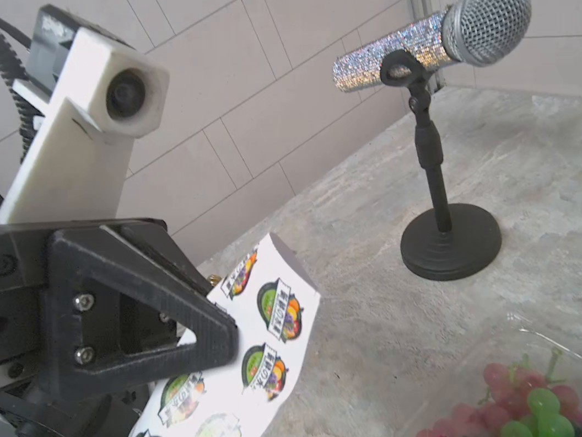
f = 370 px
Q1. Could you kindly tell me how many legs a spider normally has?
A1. A spider normally has eight legs.

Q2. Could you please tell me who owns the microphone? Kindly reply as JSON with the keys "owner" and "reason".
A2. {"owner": null, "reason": "The photo does not show who owns the microphone."}

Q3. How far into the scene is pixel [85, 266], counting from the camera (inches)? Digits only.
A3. 5.8

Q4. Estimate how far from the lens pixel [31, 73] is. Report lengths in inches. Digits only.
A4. 6.6

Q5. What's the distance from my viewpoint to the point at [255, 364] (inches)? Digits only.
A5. 5.3

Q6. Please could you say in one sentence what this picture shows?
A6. The picture shows a robotic gripper near a white item printed with colourful logos, with a glittery microphone on a stand and some red and green grapes on a grey surface.

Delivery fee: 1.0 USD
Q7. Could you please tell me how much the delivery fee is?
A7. It is 1.0 USD.

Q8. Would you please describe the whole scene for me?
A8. A sparkly silver microphone rests on a black stand with a round base, on a mottled grey surface in front of a tiled wall. On the left, a black gripper is beside a white item printed with colourful fruit-and-vegetable logos, with a white camera-like device above it. Red and green grapes in clear plastic packaging are in the lower right corner.

